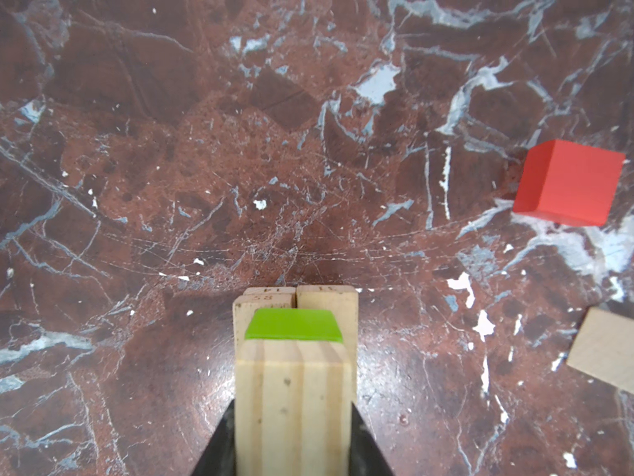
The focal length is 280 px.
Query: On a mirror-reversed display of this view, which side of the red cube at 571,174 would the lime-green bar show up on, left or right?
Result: right
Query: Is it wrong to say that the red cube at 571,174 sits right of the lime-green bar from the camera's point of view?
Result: no
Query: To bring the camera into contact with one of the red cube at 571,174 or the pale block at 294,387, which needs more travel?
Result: the red cube
